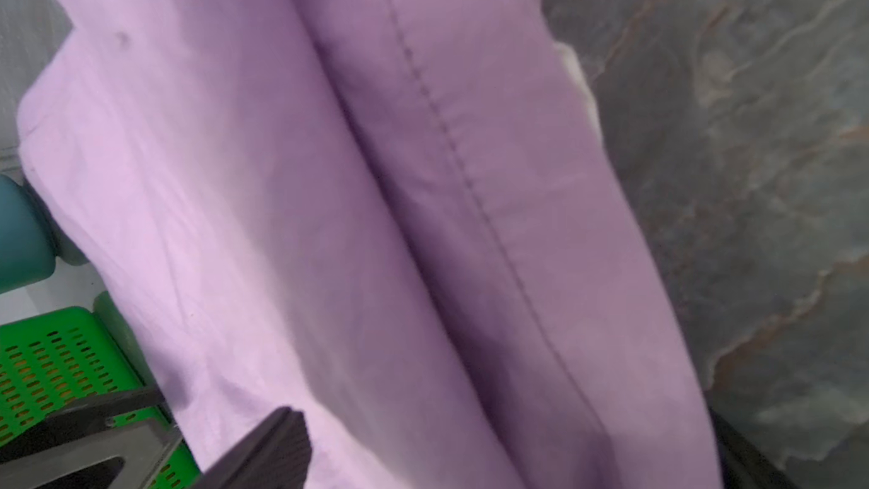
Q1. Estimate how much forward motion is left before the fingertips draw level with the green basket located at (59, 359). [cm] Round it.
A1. 19

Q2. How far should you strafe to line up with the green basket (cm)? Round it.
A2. 35 to the left

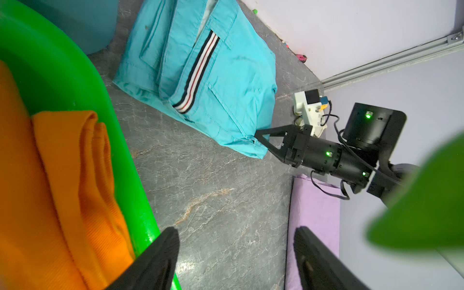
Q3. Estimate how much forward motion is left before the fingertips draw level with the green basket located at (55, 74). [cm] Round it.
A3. 6

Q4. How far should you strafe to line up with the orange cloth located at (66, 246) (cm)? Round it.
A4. 10 to the left

